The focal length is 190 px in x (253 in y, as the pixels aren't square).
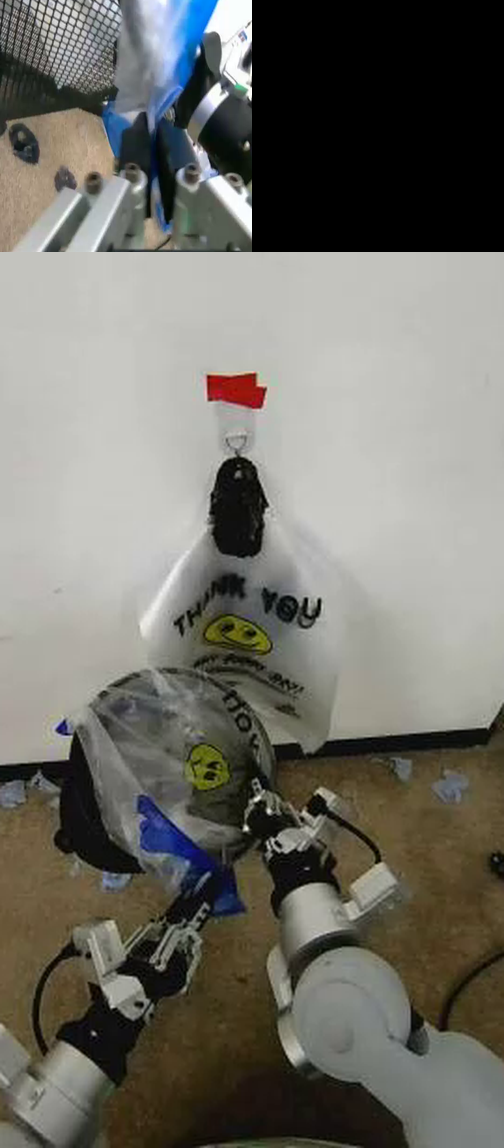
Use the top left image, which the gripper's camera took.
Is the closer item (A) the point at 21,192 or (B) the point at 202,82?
(B) the point at 202,82

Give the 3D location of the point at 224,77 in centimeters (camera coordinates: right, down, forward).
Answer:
(9.4, -3.5, 17.7)

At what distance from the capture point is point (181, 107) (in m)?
0.193

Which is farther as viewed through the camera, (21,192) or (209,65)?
(21,192)

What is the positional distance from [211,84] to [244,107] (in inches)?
1.26

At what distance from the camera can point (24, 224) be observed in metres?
0.389

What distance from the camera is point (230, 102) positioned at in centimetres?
16.2

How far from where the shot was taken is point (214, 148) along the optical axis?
168 millimetres

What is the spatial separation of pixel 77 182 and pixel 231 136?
0.449m

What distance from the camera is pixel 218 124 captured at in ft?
0.532

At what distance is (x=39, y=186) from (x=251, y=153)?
43.2cm

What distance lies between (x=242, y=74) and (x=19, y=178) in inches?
17.20

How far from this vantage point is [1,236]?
1.160 feet

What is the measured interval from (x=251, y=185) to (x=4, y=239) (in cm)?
40.2

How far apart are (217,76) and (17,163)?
427 millimetres

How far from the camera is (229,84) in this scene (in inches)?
6.75

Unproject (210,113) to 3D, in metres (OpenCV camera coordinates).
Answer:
(0.075, -0.008, 0.166)

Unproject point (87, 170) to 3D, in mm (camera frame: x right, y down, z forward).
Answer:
(-114, 101, 581)

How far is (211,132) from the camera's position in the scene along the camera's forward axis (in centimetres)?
16.7

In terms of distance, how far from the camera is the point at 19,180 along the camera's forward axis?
0.417 metres
